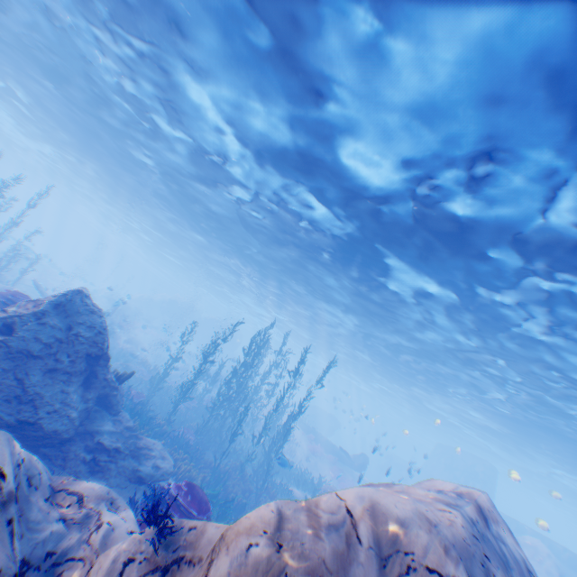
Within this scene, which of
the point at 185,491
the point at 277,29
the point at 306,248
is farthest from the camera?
the point at 306,248

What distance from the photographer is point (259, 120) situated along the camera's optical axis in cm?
1034

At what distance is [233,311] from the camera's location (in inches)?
2308

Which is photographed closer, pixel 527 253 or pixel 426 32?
pixel 426 32

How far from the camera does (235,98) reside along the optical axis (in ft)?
33.0

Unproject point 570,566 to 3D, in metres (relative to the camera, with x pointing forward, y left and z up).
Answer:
(24.28, -23.71, -23.41)

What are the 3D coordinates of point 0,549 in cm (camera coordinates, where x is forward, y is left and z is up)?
(217, 216, -196)

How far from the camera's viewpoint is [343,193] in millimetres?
11234

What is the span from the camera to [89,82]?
14266 mm

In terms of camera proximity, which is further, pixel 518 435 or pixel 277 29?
pixel 518 435

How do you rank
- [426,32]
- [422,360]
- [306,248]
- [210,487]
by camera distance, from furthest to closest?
1. [422,360]
2. [306,248]
3. [210,487]
4. [426,32]

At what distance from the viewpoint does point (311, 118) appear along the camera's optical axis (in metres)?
9.08

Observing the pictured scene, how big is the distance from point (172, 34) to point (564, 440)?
107 feet

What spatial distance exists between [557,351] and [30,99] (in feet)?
114

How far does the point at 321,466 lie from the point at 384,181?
26.5 m

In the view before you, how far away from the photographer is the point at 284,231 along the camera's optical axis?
16.6 metres

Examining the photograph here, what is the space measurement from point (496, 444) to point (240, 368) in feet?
115

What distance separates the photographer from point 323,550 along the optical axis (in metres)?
2.88

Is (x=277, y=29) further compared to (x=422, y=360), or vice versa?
(x=422, y=360)

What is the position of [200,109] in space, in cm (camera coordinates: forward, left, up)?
(1154, 352, 716)

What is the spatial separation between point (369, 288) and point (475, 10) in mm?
12844

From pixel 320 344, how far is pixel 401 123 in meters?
34.2

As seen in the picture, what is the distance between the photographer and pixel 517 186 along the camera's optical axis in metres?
7.46
